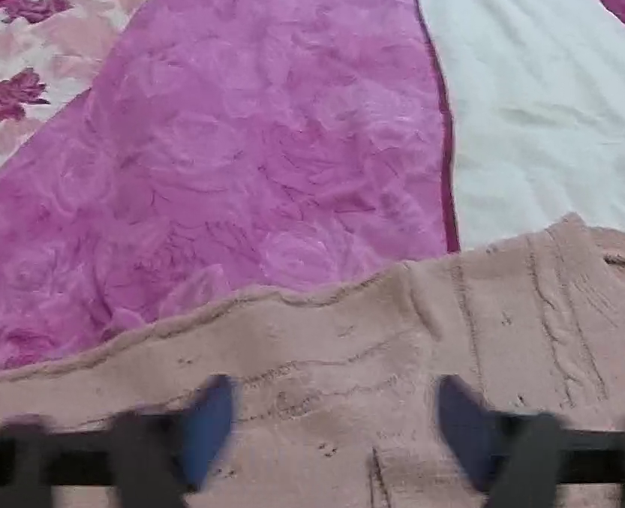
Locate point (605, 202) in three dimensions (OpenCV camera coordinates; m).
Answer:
(0.215, -0.037, 0.369)

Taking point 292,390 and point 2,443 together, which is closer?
point 2,443

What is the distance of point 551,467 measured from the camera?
7.6cm

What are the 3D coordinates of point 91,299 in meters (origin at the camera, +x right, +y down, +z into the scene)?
(-0.140, 0.028, 0.334)

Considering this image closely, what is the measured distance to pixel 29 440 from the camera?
8.2 cm

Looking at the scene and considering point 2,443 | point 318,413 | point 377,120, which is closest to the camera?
point 2,443

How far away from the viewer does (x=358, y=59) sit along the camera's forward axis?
55.0 centimetres

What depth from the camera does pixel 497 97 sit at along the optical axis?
1.543 feet

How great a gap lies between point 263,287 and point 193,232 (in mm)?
78

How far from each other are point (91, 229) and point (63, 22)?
1.457 ft

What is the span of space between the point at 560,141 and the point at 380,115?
15.3 centimetres

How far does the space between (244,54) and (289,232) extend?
28.3cm

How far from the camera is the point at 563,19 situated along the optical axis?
2.048 feet

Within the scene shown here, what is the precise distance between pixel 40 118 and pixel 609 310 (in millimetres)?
525

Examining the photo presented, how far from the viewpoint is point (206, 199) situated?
1.222 ft

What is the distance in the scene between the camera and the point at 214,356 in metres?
0.278

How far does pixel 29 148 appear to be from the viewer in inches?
18.18

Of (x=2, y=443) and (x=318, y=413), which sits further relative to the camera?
(x=318, y=413)

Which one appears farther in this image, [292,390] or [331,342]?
[331,342]

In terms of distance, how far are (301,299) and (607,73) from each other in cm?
43.3

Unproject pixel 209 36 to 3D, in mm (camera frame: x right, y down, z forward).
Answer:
(-118, -246, 592)

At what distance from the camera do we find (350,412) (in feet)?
0.841

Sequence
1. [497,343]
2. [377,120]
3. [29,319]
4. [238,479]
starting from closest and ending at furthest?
[238,479], [497,343], [29,319], [377,120]
